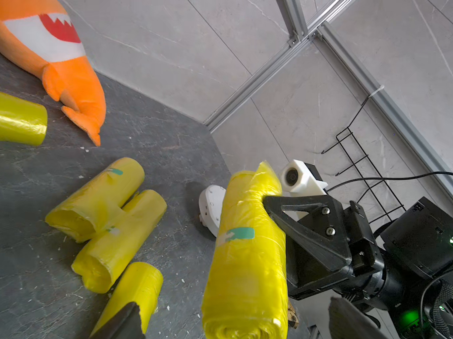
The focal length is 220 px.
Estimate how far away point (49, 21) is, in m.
0.297
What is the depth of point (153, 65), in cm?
55.9
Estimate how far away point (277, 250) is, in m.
0.150
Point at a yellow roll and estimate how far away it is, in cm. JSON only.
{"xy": [245, 302], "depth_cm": 12.2}
